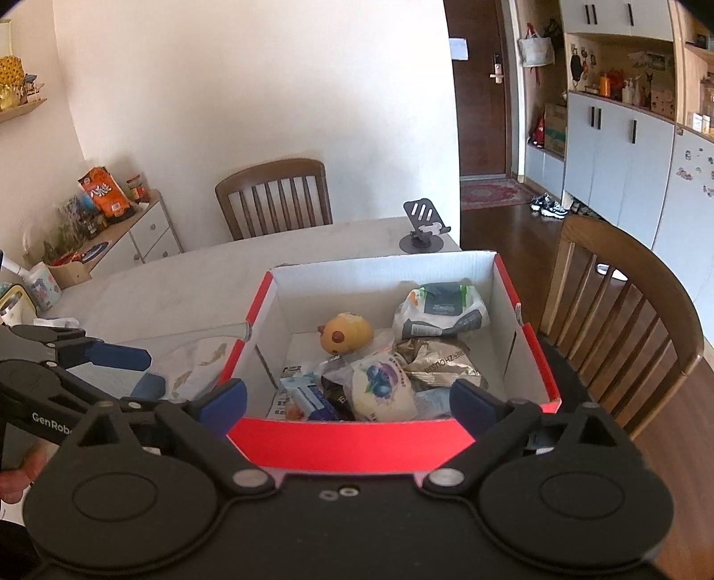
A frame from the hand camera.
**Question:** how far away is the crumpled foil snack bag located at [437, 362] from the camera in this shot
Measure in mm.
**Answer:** 324 mm

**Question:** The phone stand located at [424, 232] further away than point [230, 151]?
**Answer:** no

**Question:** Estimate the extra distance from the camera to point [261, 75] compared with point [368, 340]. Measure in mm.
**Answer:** 612 mm

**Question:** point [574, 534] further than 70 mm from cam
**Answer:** no

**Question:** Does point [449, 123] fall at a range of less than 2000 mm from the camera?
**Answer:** yes

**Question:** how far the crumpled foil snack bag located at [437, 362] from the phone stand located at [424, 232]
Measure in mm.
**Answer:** 295 mm

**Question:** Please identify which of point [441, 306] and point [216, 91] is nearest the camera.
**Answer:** point [441, 306]

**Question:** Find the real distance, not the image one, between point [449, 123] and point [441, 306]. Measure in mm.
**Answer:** 1114 mm

